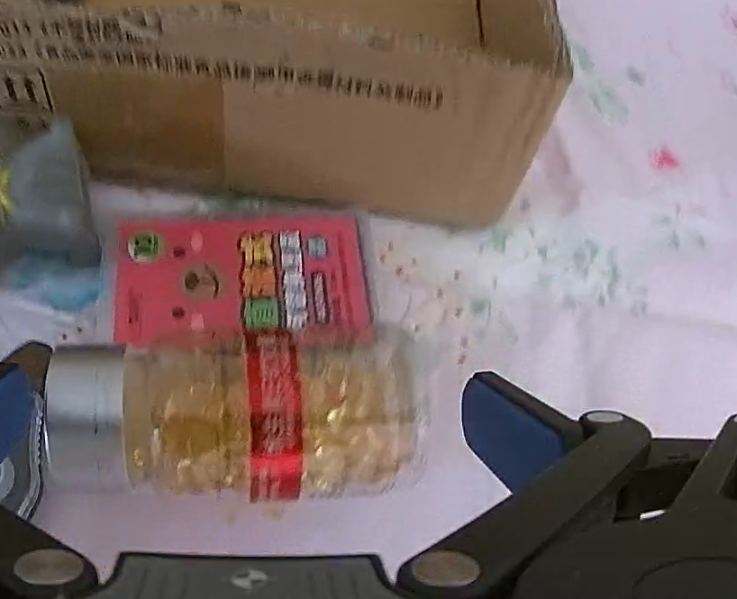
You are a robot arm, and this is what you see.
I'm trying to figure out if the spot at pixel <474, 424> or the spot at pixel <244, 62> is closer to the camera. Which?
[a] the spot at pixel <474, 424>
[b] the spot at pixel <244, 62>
a
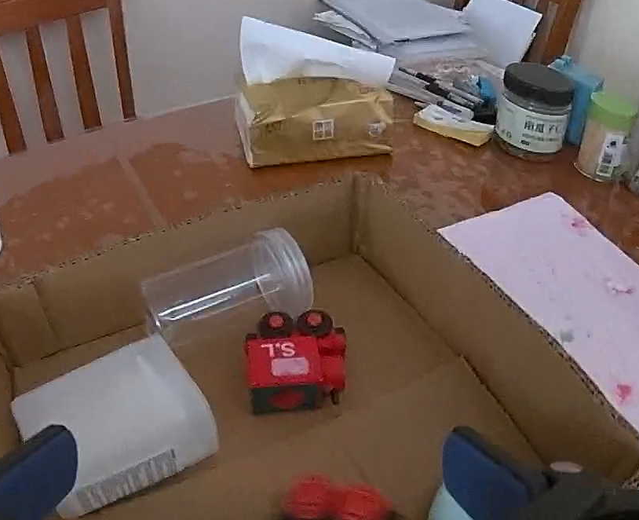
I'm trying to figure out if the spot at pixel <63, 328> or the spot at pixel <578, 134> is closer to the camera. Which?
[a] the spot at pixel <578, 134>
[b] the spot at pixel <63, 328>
b
